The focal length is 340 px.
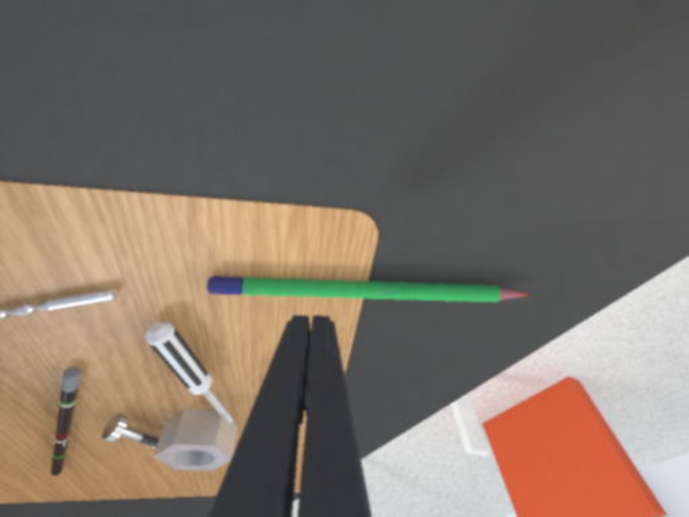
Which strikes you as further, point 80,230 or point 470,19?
point 80,230

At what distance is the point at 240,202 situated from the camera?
11.6cm

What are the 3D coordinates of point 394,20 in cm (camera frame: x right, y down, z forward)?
(1.3, -6.1, 8.7)

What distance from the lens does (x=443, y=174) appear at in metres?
0.116

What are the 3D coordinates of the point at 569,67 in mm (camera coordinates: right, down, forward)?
(65, -55, 97)

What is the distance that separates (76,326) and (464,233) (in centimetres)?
17.4

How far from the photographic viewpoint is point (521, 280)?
152 millimetres

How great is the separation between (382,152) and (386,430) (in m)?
0.209

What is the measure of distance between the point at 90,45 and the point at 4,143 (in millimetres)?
43

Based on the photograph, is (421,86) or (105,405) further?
(105,405)

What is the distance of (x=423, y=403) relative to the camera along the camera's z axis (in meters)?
0.221

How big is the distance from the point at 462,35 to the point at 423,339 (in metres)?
0.134

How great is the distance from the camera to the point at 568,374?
2010mm

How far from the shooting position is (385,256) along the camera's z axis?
0.452 feet

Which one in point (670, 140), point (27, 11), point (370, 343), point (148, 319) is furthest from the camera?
point (370, 343)

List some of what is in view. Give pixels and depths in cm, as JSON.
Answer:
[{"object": "nut", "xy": [198, 436], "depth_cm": 19.4}, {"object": "screwdriver", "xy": [183, 362], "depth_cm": 15.6}, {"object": "pen", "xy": [357, 290], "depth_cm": 13.9}, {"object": "bolt", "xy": [123, 430], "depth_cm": 19.5}]

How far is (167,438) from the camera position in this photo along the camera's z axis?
0.197 meters

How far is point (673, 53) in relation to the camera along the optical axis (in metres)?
0.096
